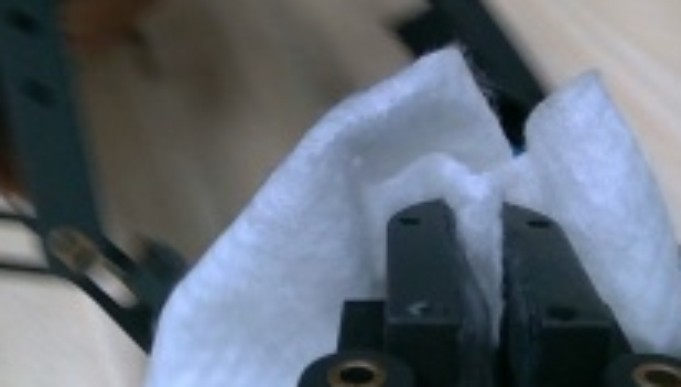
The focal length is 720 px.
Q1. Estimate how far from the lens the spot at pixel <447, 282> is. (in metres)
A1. 0.078 metres, roughly.

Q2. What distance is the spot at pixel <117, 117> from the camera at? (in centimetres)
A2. It's about 19.3 centimetres away.

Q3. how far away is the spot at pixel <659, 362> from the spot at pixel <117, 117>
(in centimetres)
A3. They're about 15.8 centimetres apart.

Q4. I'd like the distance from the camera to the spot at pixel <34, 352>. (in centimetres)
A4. The depth is 15.9 centimetres.

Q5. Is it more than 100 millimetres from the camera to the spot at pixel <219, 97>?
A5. Yes.

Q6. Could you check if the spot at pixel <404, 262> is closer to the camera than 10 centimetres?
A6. Yes.

